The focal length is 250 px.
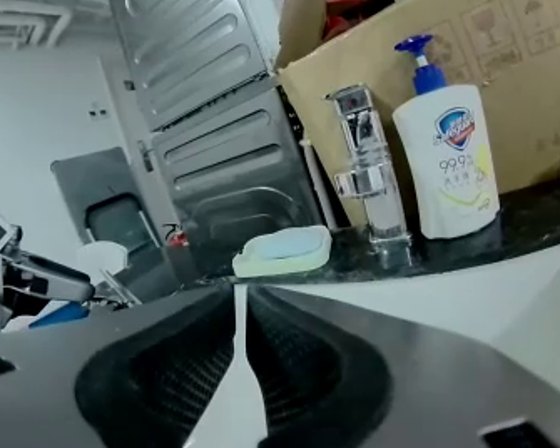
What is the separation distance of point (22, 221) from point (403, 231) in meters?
2.209

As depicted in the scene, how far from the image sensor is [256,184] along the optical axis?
2.299 ft

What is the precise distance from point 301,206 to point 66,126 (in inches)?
84.88

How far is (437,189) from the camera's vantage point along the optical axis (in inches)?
9.36

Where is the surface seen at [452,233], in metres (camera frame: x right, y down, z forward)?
(0.179, 0.017, 0.250)

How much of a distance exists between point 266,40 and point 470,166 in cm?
56.0

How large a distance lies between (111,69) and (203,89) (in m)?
2.259

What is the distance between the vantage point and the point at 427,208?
25.6 cm

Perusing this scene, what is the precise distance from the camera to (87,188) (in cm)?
159.0

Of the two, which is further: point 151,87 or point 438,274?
point 151,87

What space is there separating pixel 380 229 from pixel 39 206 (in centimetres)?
219.2

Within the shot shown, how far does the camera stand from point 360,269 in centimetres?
28.1

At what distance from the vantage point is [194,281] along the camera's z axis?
36.4cm

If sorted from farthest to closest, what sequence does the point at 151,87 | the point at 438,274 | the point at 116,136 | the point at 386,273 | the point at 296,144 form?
the point at 116,136, the point at 151,87, the point at 296,144, the point at 386,273, the point at 438,274

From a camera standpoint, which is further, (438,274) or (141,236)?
(141,236)

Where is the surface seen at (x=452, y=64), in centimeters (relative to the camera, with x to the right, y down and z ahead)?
(18.9, -15.3, 21.0)

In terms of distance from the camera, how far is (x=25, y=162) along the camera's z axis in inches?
51.08

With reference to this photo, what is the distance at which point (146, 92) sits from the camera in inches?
27.05

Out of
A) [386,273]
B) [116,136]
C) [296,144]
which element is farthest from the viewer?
[116,136]

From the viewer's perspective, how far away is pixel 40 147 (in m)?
1.388

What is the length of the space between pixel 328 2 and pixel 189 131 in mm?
537

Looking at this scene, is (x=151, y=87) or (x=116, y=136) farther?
(x=116, y=136)

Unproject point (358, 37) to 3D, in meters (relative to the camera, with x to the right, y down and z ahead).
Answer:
(0.096, -0.200, 0.230)
